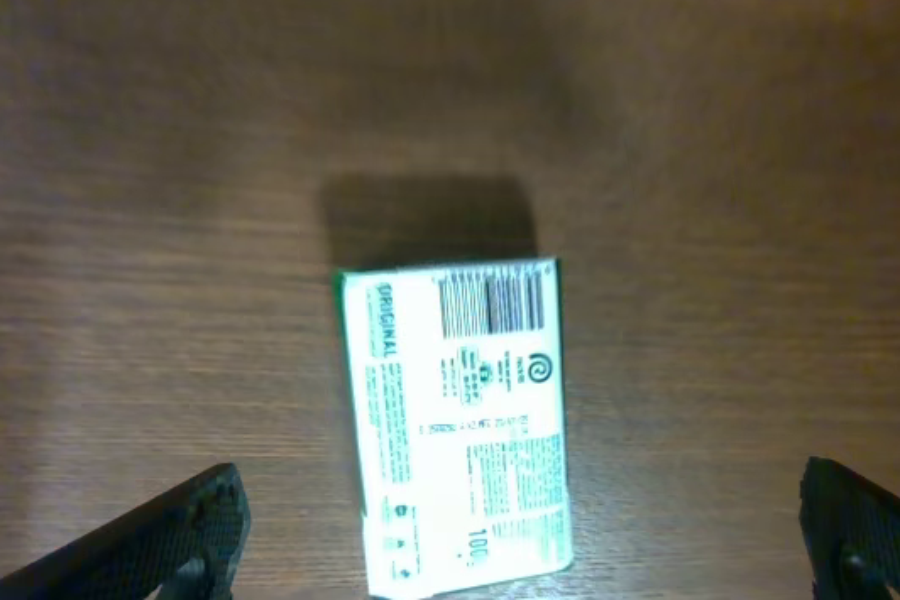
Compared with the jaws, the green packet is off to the left.
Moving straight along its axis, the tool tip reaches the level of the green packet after 42 millimetres.
